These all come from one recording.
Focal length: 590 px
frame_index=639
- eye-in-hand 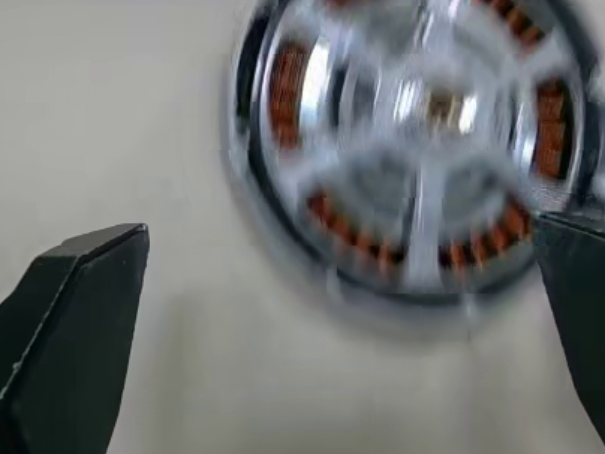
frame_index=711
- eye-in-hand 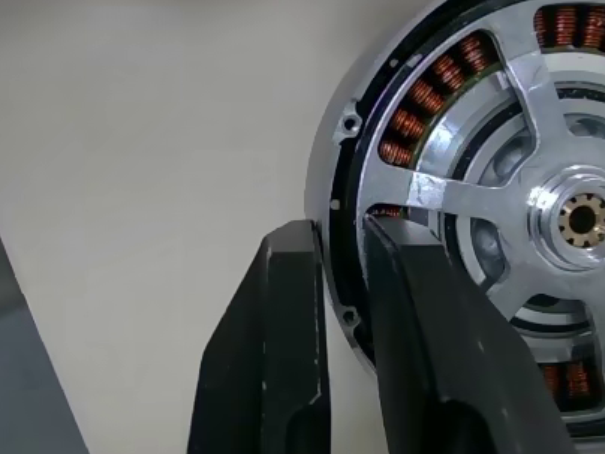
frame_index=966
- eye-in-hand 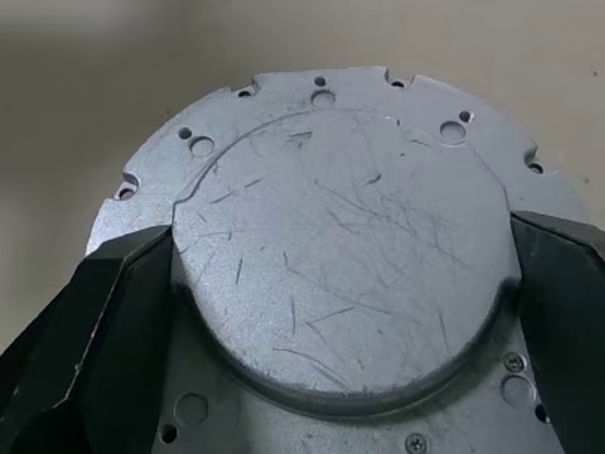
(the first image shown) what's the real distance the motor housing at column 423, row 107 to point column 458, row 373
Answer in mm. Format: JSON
{"value_mm": 71}
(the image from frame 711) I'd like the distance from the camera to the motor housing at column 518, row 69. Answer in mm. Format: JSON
{"value_mm": 101}
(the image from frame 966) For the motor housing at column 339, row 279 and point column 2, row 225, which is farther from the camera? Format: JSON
{"value": "point column 2, row 225"}
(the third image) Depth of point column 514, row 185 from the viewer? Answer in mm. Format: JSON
{"value_mm": 103}
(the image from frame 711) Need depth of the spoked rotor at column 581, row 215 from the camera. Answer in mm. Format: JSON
{"value_mm": 105}
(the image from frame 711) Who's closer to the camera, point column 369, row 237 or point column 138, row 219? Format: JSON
{"value": "point column 369, row 237"}
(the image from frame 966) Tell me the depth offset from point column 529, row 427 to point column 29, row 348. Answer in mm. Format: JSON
{"value_mm": -22}
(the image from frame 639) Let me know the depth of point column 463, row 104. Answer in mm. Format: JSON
{"value_mm": 156}
